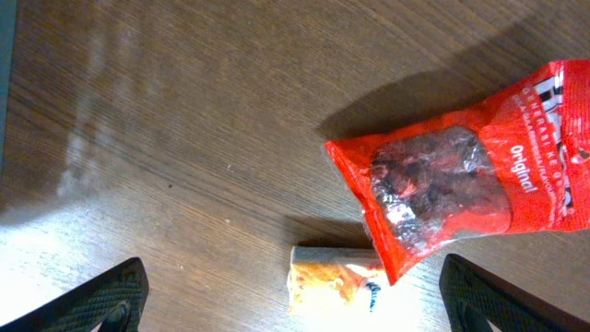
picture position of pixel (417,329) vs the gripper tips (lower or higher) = Lower.
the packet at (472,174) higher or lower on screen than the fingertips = Higher.
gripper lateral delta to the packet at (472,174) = 11 cm to the right.
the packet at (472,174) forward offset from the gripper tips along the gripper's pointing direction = 9 cm.
